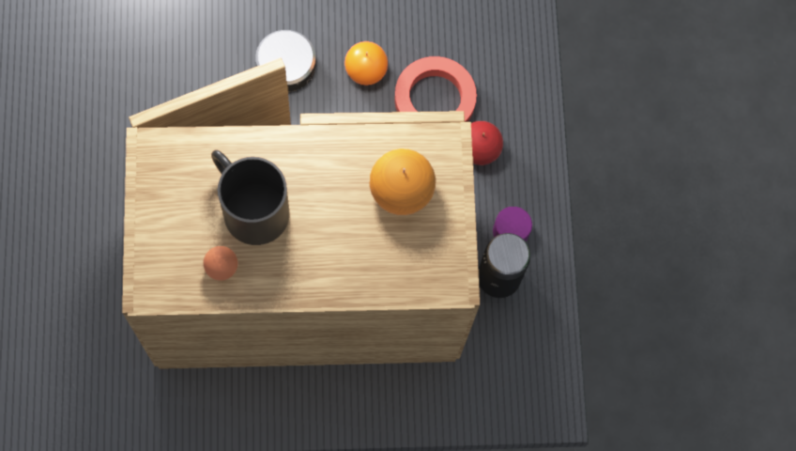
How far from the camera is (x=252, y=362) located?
1949mm

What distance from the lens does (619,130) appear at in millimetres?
3038

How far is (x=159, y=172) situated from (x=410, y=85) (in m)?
0.482

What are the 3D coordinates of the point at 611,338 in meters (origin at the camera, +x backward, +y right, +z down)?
(-2.907, 0.425, 0.225)

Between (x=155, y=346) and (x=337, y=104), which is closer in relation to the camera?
(x=155, y=346)

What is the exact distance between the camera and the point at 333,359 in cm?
194.9

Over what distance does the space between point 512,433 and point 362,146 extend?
474 millimetres

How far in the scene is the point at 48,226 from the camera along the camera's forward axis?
2023 mm

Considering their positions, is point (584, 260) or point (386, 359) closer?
point (386, 359)

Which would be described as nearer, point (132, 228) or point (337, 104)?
point (132, 228)

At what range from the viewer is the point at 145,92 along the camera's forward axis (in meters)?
2.087

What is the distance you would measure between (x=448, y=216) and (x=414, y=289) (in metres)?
0.099

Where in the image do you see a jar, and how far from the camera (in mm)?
(503, 265), 1904 mm

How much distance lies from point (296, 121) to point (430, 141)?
37.8 cm

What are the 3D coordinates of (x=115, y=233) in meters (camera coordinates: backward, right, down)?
(-2.024, -0.391, 0.011)

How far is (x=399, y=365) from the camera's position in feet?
6.512

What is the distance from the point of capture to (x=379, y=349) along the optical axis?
6.221 ft

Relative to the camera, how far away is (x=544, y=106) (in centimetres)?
210.4
